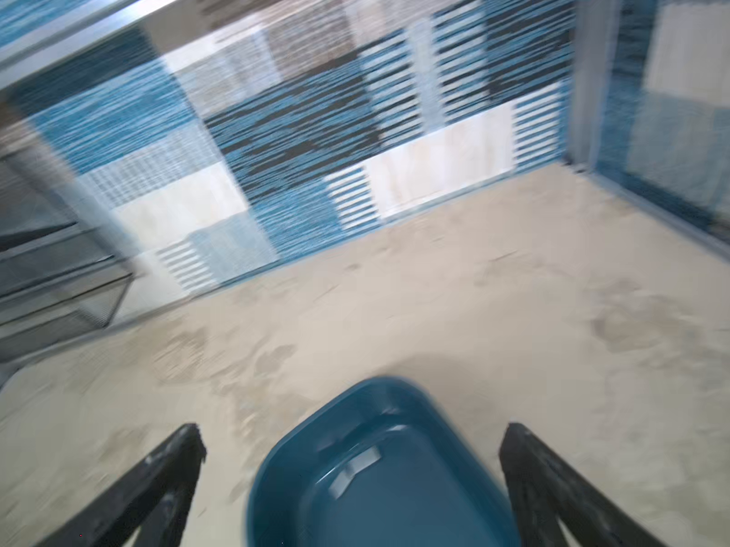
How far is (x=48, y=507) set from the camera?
14.18 inches

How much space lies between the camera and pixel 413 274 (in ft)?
1.46

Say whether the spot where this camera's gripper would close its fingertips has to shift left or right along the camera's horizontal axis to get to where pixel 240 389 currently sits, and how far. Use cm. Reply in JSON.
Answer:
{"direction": "left", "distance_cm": 15.7}

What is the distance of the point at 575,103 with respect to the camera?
501 mm

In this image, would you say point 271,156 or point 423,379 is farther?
point 271,156

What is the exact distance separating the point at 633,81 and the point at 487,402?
448 mm

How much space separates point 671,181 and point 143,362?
81.2cm

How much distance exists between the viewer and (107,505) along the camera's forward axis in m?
0.06

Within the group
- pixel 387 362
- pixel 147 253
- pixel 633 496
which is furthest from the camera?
pixel 147 253

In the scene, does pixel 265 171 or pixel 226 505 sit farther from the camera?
pixel 265 171

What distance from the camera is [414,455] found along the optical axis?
0.28 m

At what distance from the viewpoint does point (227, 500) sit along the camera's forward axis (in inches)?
11.99

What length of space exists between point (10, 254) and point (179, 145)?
369 millimetres

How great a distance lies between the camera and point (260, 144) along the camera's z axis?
0.48 metres

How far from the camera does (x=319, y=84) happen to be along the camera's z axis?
1.457 feet

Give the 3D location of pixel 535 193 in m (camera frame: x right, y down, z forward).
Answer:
(0.262, -0.116, 0.486)

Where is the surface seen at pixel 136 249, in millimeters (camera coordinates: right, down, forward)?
(-418, -41, 545)

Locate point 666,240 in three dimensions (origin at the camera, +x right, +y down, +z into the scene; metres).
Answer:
(0.339, -0.035, 0.362)

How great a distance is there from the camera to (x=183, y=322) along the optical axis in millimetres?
537

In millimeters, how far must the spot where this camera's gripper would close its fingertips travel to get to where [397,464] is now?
217

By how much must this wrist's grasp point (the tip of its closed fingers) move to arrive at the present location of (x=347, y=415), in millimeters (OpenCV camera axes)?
(-11, 70, 184)

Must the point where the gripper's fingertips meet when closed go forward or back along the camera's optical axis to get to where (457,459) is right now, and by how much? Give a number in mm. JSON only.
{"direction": "forward", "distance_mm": 137}

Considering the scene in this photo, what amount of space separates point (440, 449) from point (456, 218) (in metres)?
0.34

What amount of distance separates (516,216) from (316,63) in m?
0.35

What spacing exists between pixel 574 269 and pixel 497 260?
0.270 ft

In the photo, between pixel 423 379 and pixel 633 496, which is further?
pixel 423 379

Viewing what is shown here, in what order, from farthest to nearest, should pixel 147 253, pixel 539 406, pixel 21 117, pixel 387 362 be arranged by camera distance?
pixel 147 253, pixel 21 117, pixel 387 362, pixel 539 406
